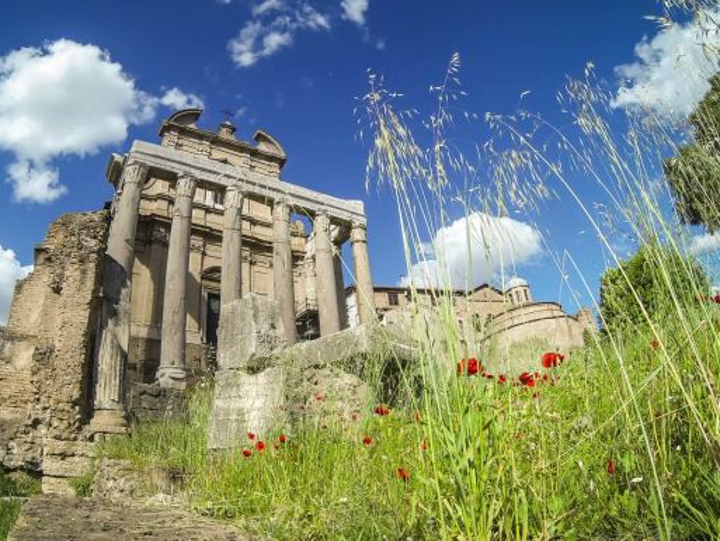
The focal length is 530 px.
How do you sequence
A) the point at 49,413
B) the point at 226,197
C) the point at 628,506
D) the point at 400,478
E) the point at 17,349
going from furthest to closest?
the point at 226,197
the point at 17,349
the point at 49,413
the point at 400,478
the point at 628,506

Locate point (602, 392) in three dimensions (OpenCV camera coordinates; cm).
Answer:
(120, 61, 273)

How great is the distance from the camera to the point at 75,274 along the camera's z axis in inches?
361

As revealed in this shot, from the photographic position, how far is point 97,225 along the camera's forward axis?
9830 millimetres

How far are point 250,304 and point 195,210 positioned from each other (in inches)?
721

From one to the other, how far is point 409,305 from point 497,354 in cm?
47

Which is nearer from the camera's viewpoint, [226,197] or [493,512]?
[493,512]

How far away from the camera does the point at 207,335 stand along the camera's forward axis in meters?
20.4

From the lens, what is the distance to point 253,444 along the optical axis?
4.04 meters

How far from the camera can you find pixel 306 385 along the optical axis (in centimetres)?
439

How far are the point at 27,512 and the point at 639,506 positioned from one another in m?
3.08

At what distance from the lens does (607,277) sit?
2385 mm

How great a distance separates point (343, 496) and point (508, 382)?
3.84 feet

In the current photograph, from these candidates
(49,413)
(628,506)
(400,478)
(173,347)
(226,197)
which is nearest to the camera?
(628,506)

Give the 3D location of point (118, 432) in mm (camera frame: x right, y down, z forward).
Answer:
(-3732, 2492, 7956)

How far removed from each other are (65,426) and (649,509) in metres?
8.33

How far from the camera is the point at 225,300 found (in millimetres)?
15664

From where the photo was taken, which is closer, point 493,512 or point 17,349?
point 493,512

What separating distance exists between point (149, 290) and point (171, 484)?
53.8 feet

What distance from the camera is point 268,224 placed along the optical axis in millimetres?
24120

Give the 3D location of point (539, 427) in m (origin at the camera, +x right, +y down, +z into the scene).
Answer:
(0.59, 0.52, 1.79)

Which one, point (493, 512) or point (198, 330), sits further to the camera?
point (198, 330)

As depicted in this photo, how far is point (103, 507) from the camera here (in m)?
3.22
